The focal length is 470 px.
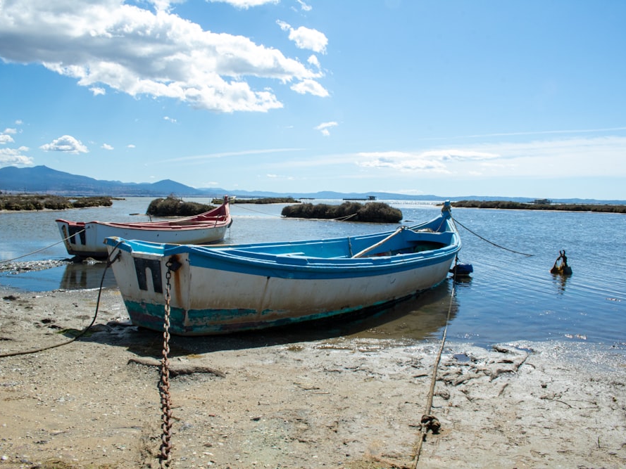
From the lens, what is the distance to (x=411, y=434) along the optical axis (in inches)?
169

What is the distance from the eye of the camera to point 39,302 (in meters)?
9.50

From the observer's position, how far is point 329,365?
21.1 feet

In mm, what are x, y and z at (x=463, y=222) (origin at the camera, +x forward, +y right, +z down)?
(45479, 14714, -1163)

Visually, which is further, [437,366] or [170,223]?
[170,223]

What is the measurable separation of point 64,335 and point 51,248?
44.1 feet

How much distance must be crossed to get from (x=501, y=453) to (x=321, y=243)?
25.2ft

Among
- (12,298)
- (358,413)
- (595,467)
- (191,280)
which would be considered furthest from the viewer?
(12,298)

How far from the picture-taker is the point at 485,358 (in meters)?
6.94

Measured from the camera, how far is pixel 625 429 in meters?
4.69

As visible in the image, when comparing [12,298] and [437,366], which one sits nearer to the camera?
[437,366]

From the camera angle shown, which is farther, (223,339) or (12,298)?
(12,298)

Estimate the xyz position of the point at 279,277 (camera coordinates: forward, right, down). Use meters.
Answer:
(7.70, -0.55, 0.71)

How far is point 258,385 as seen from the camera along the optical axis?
5.43 m

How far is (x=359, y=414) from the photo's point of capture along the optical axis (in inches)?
186

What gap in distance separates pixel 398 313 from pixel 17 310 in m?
7.42

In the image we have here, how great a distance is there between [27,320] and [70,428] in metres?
4.64

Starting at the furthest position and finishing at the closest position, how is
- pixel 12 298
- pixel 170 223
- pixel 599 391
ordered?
1. pixel 170 223
2. pixel 12 298
3. pixel 599 391

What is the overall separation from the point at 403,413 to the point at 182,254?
12.6 feet

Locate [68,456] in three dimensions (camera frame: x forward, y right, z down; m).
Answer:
(3.61, -1.87, 1.70)

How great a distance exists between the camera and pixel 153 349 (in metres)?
6.68

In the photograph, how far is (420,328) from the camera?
9.02 m

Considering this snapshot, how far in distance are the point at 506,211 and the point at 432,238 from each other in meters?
63.4
